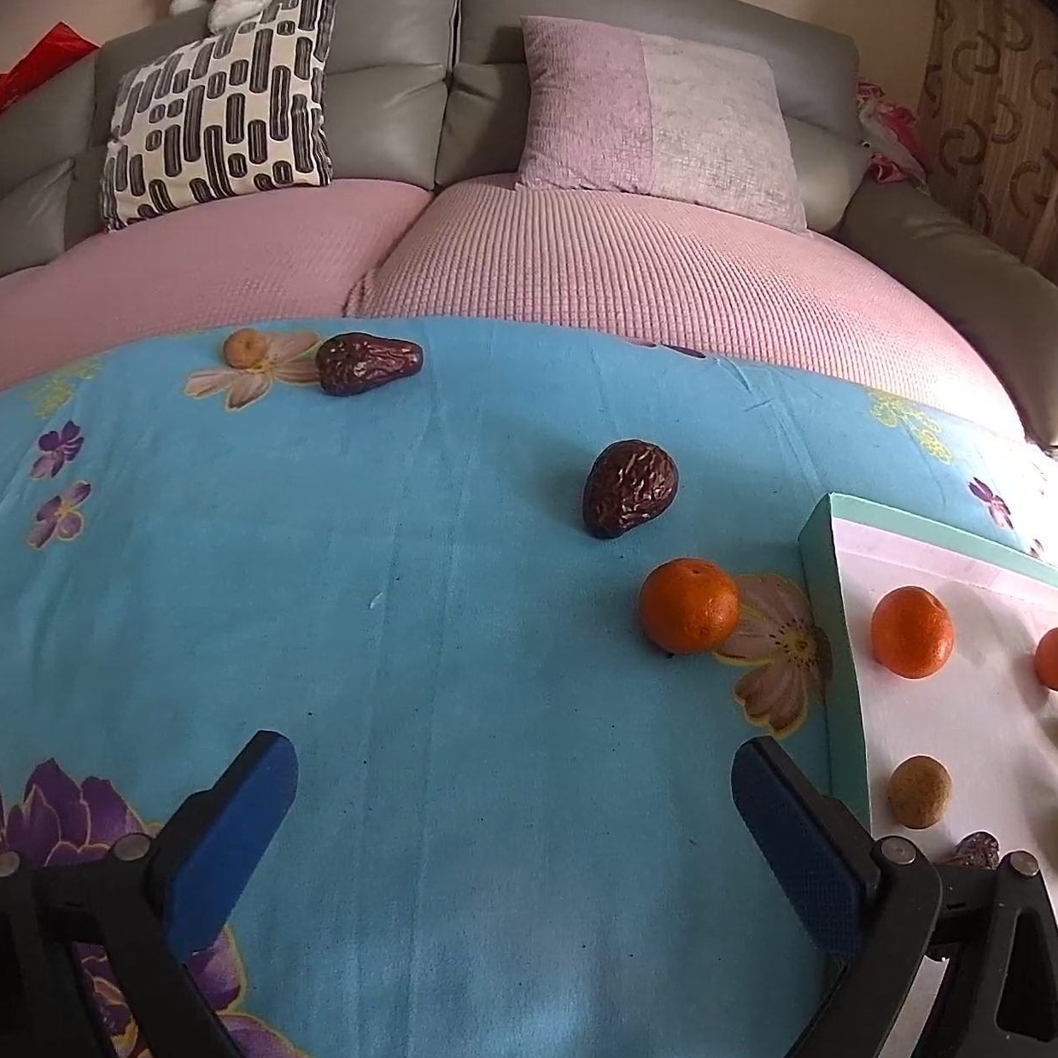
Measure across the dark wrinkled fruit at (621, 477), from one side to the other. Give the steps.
Physical size ≈ 3.4 cm
Edges: (606, 448), (644, 522)
Size in the image = √((644 − 606)² + (522 − 448)²) = 83 px
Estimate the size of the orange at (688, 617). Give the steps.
Physical size ≈ 3.2 cm
Edges: (688, 558), (688, 652)
Size in the image = 652 − 558 = 94 px
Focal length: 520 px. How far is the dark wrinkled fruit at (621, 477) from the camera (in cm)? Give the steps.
Distance from the camera = focal length × physical size ÷ size in the image = 520 × 3.4 ÷ 83 = 21.3 cm
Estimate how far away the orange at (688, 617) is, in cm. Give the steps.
Distance from the camera = focal length × physical size ÷ size in the image = 520 × 3.2 ÷ 94 = 17.7 cm
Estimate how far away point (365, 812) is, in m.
0.142
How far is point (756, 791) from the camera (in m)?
0.093
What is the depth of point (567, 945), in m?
0.123
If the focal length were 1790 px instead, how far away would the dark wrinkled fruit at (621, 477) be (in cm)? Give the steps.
Distance from the camera = focal length × physical size ÷ size in the image = 1790 × 3.4 ÷ 83 = 73.3 cm
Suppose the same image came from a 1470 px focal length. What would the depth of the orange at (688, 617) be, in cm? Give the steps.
Distance from the camera = focal length × physical size ÷ size in the image = 1470 × 3.2 ÷ 94 = 50.0 cm
